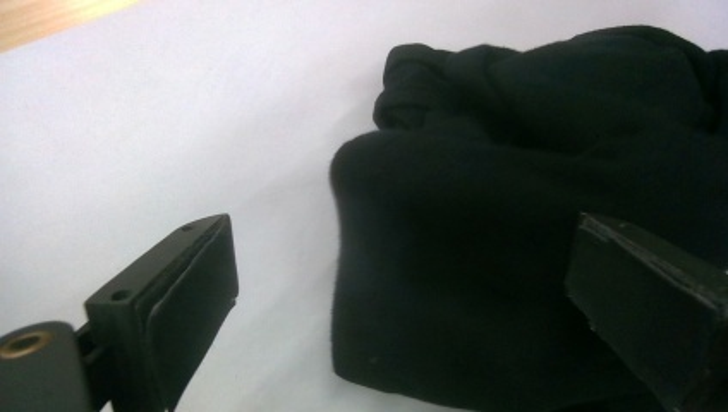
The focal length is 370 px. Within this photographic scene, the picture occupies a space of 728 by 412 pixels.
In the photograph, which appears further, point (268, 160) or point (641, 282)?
point (268, 160)

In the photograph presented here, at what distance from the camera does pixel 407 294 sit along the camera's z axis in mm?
131

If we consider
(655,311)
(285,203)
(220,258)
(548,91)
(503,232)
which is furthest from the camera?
(285,203)

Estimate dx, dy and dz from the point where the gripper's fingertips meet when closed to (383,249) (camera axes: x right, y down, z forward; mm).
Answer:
(-2, 9, 25)

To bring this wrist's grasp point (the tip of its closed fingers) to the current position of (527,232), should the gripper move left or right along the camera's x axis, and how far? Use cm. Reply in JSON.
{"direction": "right", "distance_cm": 4.2}

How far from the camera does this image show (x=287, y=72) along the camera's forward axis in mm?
249

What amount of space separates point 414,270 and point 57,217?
7.09 inches

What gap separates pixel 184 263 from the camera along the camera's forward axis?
7.4cm

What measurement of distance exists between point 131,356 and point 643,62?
0.622 ft

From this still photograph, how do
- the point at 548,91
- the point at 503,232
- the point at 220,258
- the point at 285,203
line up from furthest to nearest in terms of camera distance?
the point at 285,203 → the point at 548,91 → the point at 503,232 → the point at 220,258

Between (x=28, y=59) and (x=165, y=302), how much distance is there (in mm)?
272

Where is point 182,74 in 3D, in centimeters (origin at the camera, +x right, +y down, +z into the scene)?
(-11.8, -8.5, 24.1)

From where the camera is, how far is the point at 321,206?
19.9cm

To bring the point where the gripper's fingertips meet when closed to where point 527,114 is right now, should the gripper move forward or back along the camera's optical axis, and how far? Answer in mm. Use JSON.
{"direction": "forward", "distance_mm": 32}

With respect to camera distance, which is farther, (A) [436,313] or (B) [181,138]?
(B) [181,138]

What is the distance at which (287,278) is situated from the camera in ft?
0.58

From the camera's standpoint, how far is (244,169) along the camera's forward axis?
208 mm

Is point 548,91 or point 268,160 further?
point 268,160

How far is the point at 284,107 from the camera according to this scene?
23.3 cm

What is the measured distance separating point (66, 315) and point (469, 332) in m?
0.17

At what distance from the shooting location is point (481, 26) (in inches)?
11.61

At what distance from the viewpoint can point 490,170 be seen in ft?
0.41

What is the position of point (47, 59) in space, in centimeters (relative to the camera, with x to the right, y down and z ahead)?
(-20.5, -9.5, 23.8)

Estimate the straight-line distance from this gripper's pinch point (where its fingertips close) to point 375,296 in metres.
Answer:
0.03

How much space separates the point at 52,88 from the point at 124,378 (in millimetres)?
246

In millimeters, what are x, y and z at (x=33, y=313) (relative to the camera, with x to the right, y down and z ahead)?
(-144, 47, 161)

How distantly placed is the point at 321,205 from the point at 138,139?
114mm
